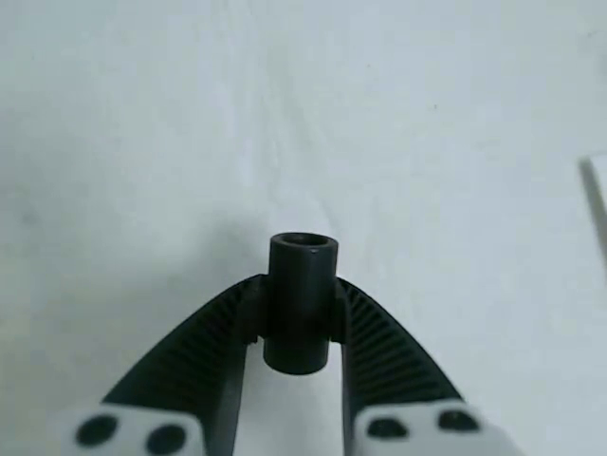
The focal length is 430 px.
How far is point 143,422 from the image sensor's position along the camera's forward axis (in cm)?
7.4

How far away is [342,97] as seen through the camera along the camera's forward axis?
16.4 centimetres

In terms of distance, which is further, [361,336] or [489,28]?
[489,28]

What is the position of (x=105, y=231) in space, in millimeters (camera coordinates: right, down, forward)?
(-75, 1, 157)

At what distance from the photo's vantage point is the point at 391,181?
15.9 cm

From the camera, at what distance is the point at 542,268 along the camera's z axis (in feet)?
0.503

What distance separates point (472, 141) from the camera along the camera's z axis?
0.160 m

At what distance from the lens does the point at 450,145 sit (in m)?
0.160

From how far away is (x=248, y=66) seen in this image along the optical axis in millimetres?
166

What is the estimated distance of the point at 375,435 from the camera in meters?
0.073

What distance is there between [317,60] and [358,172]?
0.047 meters

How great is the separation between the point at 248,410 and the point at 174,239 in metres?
0.066

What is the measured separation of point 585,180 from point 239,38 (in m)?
0.141

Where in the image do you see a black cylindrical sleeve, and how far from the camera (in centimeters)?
[302,259], 11.9 centimeters

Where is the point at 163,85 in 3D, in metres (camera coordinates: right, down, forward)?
(-0.057, -0.055, 0.165)

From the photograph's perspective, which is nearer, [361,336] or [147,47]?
[361,336]

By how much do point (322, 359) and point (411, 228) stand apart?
0.192 feet
